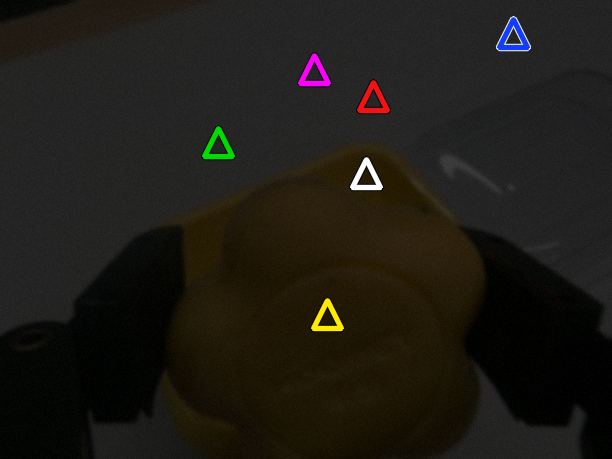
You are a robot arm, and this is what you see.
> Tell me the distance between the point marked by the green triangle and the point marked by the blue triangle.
It's about 0.22m.
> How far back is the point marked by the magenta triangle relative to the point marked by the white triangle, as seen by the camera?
by 0.08m
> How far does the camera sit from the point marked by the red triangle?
Close to 0.26m.
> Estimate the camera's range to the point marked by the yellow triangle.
Roughly 0.07m from the viewpoint.
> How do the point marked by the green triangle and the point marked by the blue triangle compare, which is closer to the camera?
The point marked by the green triangle, it seems.
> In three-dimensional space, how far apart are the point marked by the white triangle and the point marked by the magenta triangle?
About 0.11m apart.
